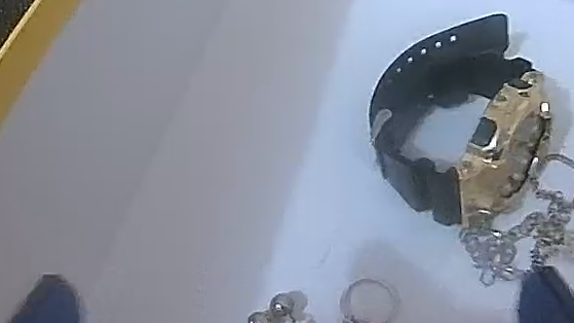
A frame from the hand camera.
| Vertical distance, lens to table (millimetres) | 208 |
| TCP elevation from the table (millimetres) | 82 |
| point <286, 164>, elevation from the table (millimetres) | 0 |
